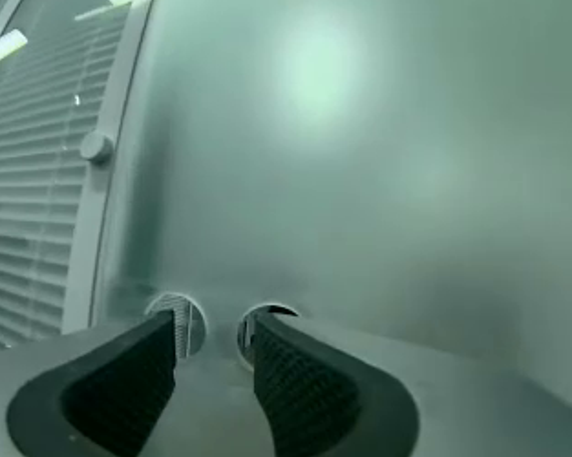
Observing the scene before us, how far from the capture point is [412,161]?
0.198 metres

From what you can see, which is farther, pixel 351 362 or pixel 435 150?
pixel 435 150

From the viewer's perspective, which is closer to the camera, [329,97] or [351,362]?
[351,362]

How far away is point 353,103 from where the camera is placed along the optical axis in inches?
8.14

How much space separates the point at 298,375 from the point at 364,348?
2.3 centimetres

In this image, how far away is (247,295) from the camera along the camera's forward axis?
190 millimetres

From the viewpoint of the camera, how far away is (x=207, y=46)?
0.731 feet

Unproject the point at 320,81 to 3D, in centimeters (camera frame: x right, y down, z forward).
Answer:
(3.4, -11.8, 21.1)

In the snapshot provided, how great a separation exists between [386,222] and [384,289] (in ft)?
0.144

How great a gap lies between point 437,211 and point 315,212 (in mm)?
85

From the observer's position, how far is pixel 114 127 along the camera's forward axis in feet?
0.687

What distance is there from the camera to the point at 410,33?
0.701 feet

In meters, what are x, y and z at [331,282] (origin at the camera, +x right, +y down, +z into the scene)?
(0.030, 0.035, 0.189)

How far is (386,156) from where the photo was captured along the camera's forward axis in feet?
0.653

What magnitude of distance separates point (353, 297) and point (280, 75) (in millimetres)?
179

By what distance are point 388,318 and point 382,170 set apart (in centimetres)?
9.9

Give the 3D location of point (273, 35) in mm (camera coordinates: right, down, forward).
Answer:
(-3, -177, 221)

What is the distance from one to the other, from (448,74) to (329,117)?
114 mm

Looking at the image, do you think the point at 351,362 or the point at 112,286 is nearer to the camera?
the point at 351,362

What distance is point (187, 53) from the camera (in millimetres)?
223

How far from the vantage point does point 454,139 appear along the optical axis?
0.650ft
